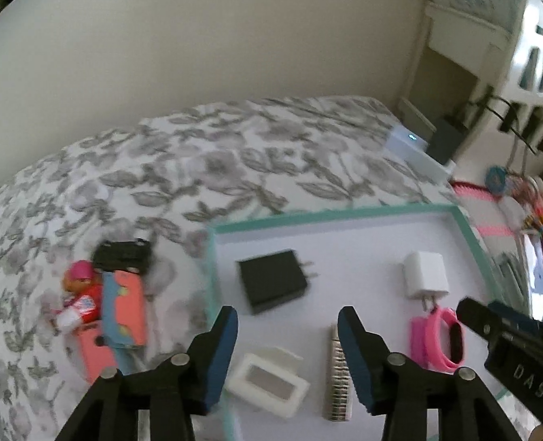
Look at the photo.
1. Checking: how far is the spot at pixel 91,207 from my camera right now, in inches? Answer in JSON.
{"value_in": 11.2}
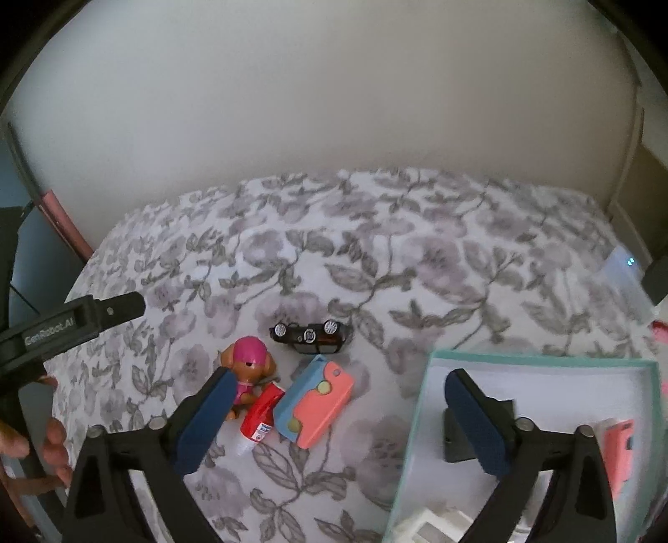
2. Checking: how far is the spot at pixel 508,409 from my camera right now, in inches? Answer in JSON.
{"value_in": 5.5}
